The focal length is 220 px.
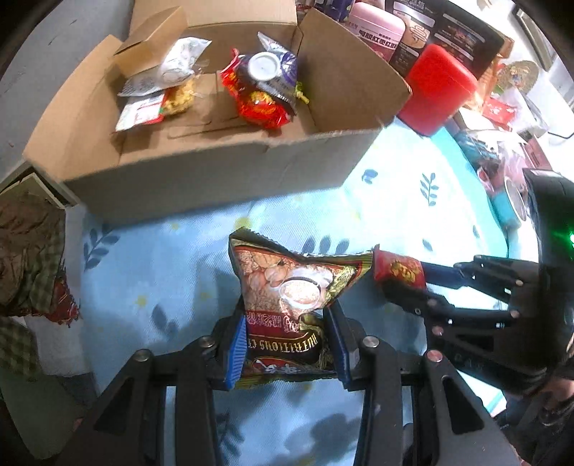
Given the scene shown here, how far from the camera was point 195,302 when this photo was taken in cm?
15.1

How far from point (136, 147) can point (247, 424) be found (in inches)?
11.11

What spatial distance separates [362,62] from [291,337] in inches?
8.26

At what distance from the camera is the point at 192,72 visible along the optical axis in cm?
15.1

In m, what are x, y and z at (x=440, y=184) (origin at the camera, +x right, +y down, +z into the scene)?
(0.216, -0.080, 0.245)

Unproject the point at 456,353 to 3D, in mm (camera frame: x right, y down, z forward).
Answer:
(92, 60, 80)

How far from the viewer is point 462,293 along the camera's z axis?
0.641 feet

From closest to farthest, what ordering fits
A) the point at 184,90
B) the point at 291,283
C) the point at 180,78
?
the point at 291,283, the point at 180,78, the point at 184,90

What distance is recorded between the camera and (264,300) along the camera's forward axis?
93 mm

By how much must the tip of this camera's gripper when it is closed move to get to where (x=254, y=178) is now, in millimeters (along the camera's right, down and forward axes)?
(-22, -80, 21)

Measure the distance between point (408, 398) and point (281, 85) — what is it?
13.57 inches

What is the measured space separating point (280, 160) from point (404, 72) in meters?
0.388

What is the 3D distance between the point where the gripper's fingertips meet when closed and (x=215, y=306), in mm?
59

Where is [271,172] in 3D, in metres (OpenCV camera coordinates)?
(-0.010, -0.048, 0.149)

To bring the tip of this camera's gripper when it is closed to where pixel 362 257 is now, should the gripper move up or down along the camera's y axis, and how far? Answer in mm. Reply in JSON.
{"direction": "up", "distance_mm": 27}

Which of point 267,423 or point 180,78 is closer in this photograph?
point 267,423

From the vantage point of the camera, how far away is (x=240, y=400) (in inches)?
5.08

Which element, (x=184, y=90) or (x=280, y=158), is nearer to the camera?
(x=280, y=158)

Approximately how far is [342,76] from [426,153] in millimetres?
190

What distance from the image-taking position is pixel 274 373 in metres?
0.088

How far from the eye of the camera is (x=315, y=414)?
0.134 metres

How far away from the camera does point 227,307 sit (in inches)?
6.09

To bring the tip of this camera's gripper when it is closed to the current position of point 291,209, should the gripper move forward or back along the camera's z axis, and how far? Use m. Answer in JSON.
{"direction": "forward", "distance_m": 0.063}

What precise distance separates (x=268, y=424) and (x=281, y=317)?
11.4 centimetres

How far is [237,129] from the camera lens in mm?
209

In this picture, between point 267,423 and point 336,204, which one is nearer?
point 267,423

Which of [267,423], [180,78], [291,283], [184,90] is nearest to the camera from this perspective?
[291,283]
